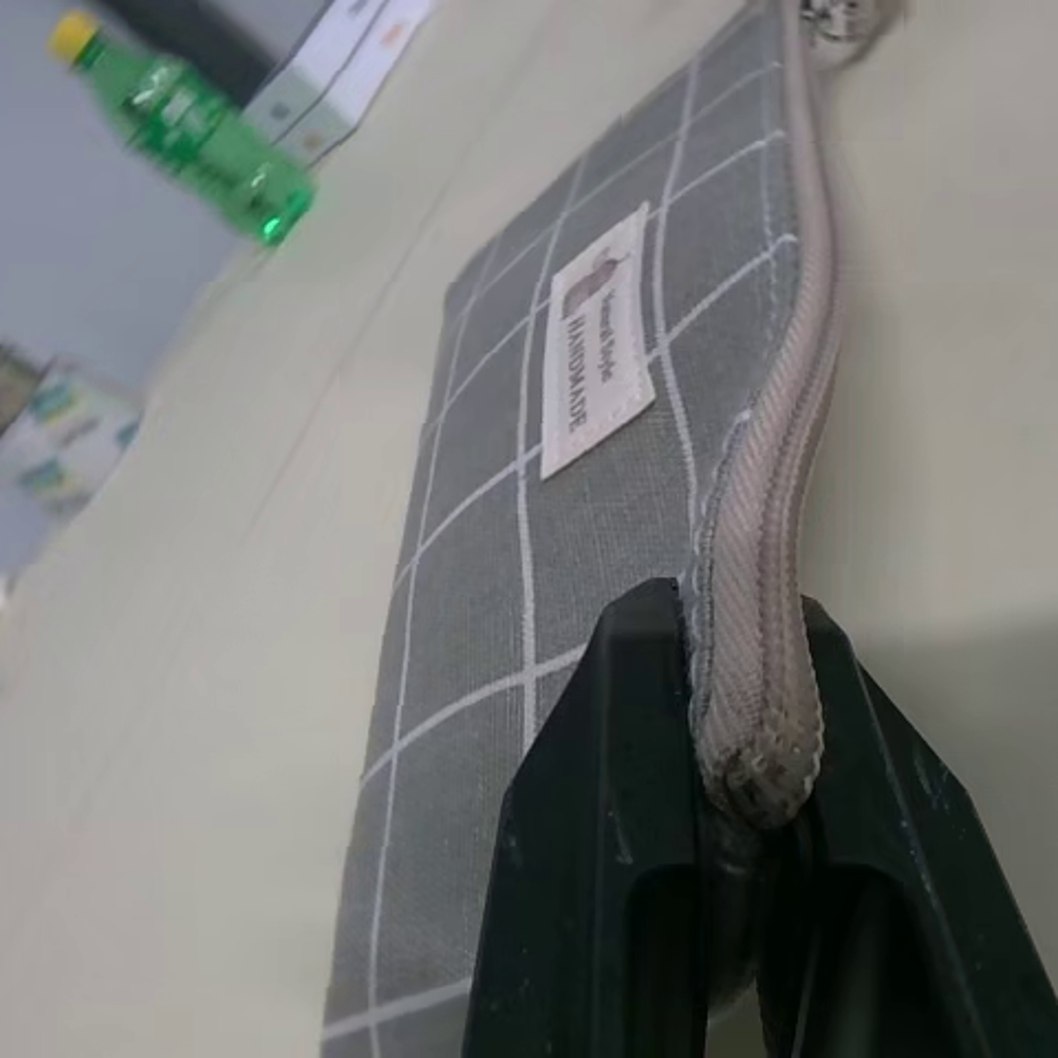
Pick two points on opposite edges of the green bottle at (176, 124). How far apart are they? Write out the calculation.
True span ≈ 5.4 cm
Edges: (150, 155), (209, 87)
Apparent span = sqrt((209 - 150)^2 + (155 - 87)^2) = 90 px
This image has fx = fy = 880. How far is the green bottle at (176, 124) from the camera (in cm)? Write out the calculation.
Distance from the camera = focal length * true span / apparent span = 880 * 5.4 / 90 = 52.8 cm
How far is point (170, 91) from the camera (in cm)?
49.7
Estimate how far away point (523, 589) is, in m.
0.134
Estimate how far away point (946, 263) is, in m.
0.145
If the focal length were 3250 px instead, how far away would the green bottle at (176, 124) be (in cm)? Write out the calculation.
Distance from the camera = focal length * true span / apparent span = 3250 * 5.4 / 90 = 195.0 cm
